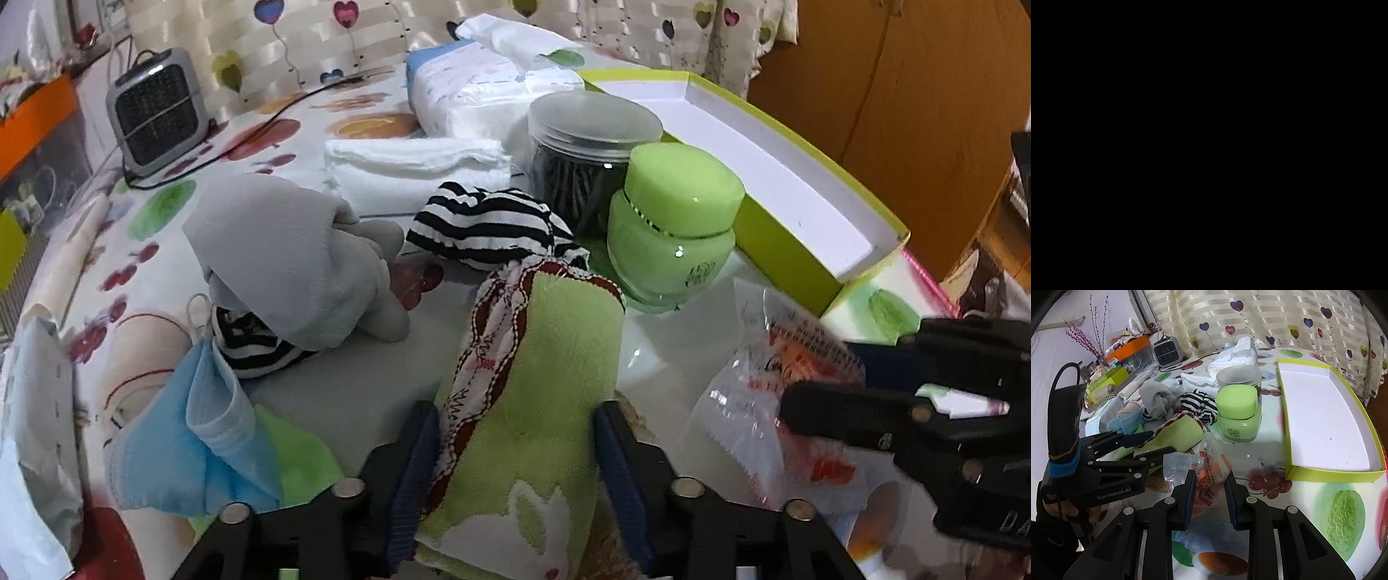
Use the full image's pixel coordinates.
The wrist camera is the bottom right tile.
**So how far away from us is the empty lime-green box @ [1321, 415] in this picture? Round it.**
About 16 cm

**I need the actual distance from the empty lime-green box @ [1321, 415] to the spot at [1265, 434], not the on-screen one. Round it.**
About 11 cm

**How far from the camera would you say the spot at [1265, 434] is? Round it.**
About 18 cm

**Work out whether the spot at [1299, 422] or the spot at [1115, 369] is the more distant one.**
The spot at [1115, 369]

